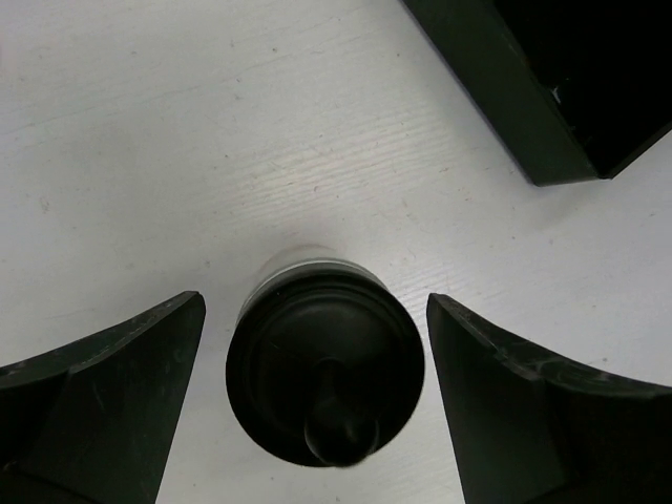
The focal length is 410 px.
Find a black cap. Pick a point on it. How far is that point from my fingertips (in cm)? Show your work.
Where the fingertips would meet: pixel (313, 302), depth ≈ 14.9 cm
Black cap: pixel (326, 361), depth ≈ 12.1 cm
Ahead = object depth - fingertip depth = 12.1 - 14.9 = -2.8 cm
Right of the fingertips ≈ 0.5 cm
Down from the fingertips ≈ 1.4 cm
Total distance = sqrt(ahead^2 + right^2 + down^2) = sqrt((-2.8)^2 + 0.5^2 + 1.4^2) = 3.2 cm
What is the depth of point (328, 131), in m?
0.224
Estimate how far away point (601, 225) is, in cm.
24.4
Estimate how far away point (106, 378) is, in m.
0.087
